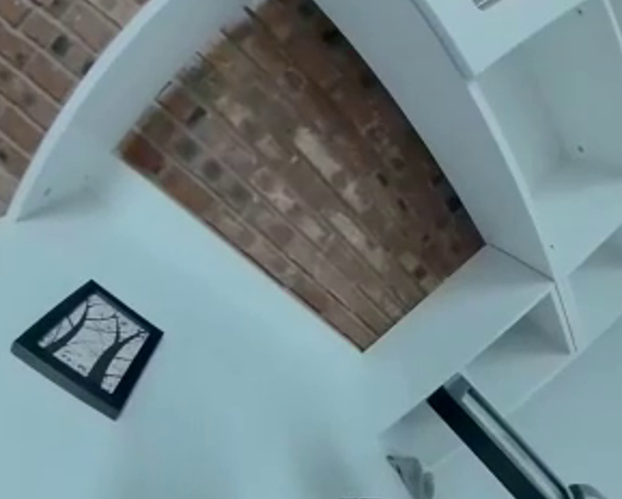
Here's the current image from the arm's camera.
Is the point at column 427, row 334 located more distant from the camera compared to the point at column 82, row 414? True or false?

true

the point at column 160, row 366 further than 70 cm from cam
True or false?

false

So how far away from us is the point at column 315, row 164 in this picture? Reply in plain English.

69.8 cm.

